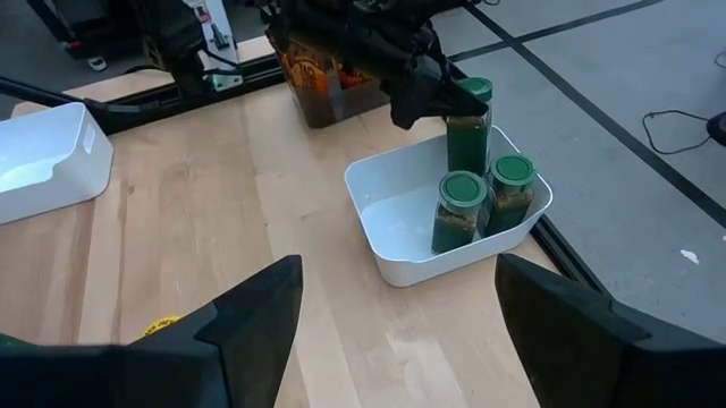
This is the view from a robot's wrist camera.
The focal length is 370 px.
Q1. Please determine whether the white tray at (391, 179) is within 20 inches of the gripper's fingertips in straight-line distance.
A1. Yep

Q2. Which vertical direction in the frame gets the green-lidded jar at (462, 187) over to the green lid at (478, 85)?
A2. Up

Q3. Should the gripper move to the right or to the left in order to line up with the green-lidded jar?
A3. Right

